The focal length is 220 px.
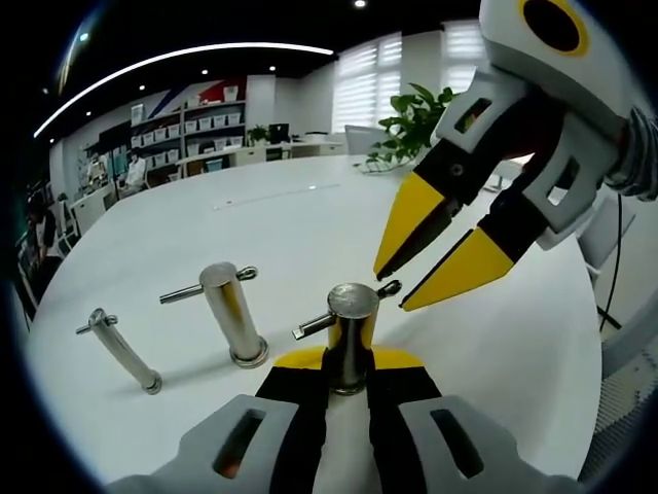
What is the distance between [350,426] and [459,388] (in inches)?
2.74

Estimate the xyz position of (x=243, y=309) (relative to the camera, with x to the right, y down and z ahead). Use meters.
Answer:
(-0.050, 0.029, 0.098)

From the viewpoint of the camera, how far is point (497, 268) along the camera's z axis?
62 mm

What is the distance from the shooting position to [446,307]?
165mm

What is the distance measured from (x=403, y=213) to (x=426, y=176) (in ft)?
0.06

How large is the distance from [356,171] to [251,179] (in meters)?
0.34

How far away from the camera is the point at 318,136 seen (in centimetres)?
329.0

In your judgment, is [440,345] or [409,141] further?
[409,141]

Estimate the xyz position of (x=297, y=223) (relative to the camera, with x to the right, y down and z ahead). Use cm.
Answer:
(-6.3, -3.9, 29.9)

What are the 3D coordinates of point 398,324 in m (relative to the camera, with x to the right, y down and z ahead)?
(0.041, 0.053, 0.150)

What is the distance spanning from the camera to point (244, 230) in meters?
0.28

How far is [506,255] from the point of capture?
0.198 feet

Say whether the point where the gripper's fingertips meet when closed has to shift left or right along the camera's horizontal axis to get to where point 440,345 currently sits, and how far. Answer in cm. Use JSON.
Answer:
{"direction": "right", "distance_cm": 6.5}

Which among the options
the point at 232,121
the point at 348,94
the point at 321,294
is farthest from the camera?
the point at 232,121

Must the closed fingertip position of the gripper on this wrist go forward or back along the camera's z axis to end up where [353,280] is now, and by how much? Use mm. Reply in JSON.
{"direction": "forward", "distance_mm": 78}

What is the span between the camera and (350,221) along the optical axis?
0.31 m

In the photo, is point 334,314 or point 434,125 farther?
point 434,125

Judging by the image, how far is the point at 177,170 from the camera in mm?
3452

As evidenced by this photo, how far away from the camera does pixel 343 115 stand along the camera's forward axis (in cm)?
351.1

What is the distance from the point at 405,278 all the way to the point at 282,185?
0.40 meters

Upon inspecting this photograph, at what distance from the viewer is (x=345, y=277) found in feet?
0.65

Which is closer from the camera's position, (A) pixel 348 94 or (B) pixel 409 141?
(B) pixel 409 141

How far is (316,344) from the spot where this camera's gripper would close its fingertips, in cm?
2.8

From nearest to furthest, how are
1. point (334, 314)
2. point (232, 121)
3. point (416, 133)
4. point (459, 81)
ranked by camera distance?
1. point (334, 314)
2. point (416, 133)
3. point (459, 81)
4. point (232, 121)

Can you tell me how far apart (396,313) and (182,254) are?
0.824 ft

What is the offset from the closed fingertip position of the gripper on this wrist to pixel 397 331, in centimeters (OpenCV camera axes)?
(3.6, -0.2, 2.9)

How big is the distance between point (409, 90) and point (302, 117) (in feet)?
10.28
